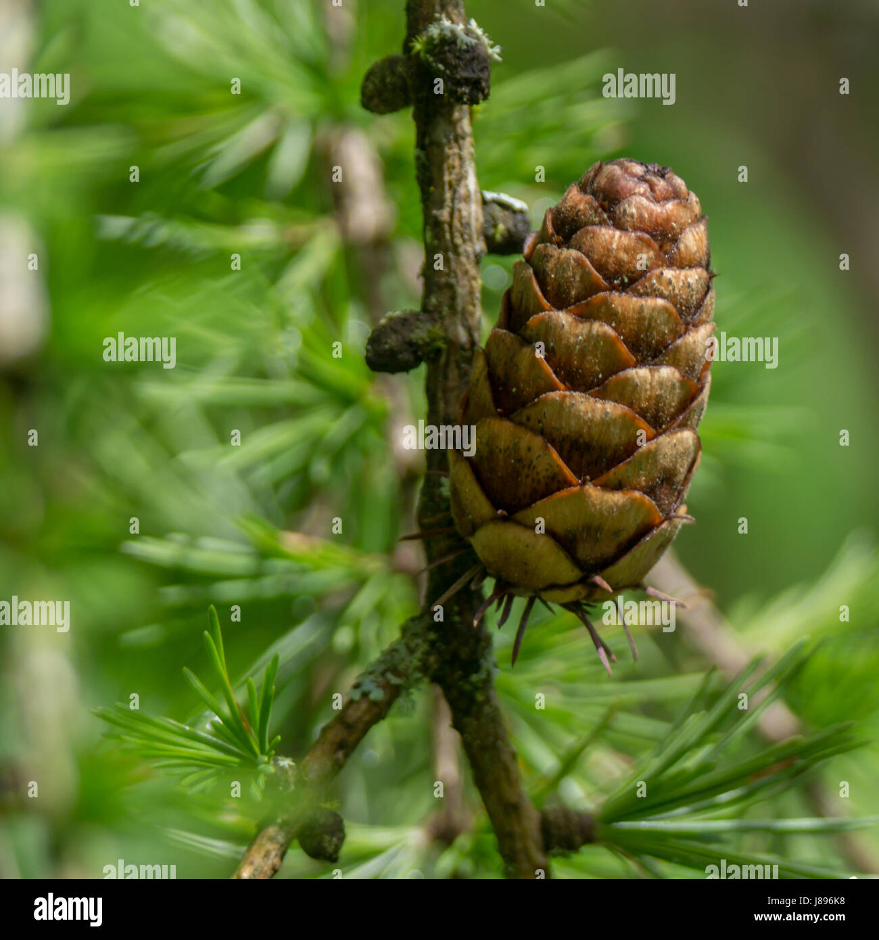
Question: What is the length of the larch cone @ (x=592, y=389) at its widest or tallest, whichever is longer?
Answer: 0.034 m

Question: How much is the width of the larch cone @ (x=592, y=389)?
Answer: 0.018 m

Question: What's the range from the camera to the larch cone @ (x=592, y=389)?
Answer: 0.106 m

